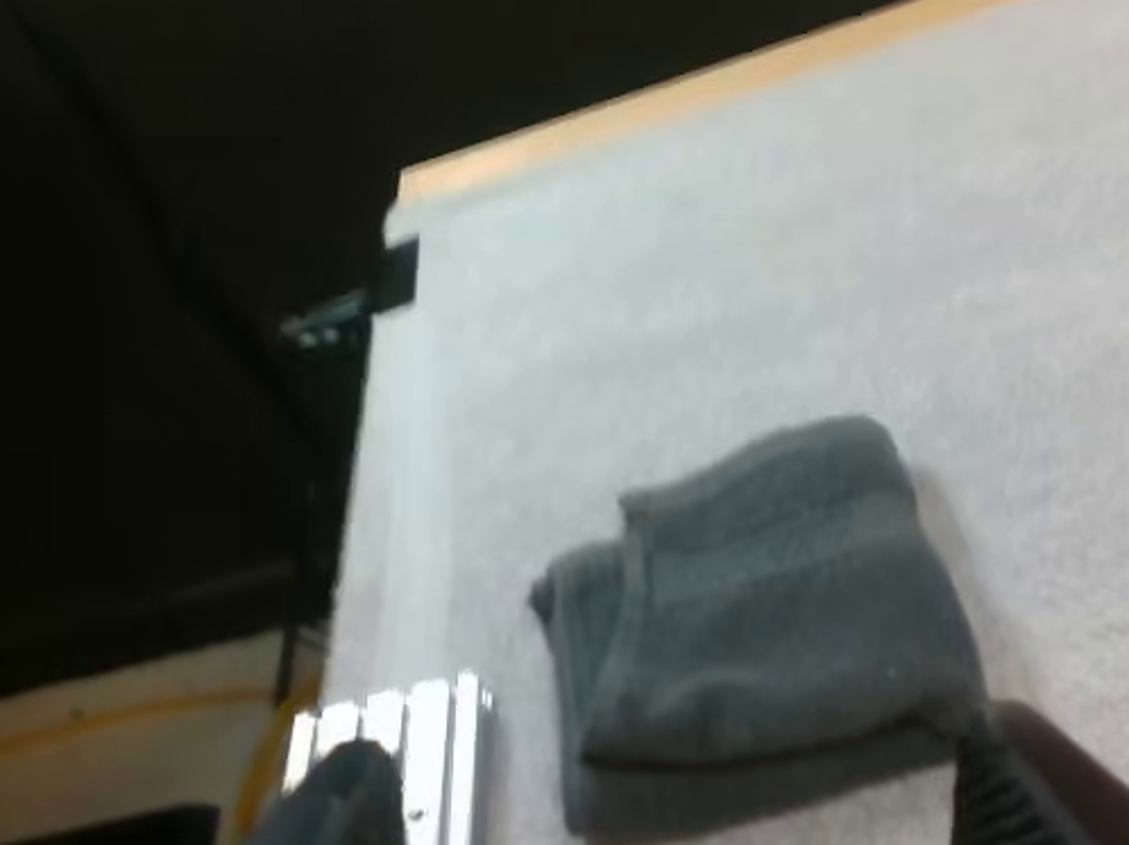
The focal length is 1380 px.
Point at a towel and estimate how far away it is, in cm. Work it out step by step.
Location: (765, 653)
Opposite edges: (558, 692), (943, 570)
Size in pixels = sqrt((943 - 558)^2 + (692 - 570)^2) = 404 px
Real size ≈ 15.1 cm
Depth = focal length * real size / size in pixels = 1380 * 15.1 / 404 = 51.6 cm
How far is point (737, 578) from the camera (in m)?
0.535
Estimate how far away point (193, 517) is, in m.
1.551
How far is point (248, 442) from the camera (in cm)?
146.8
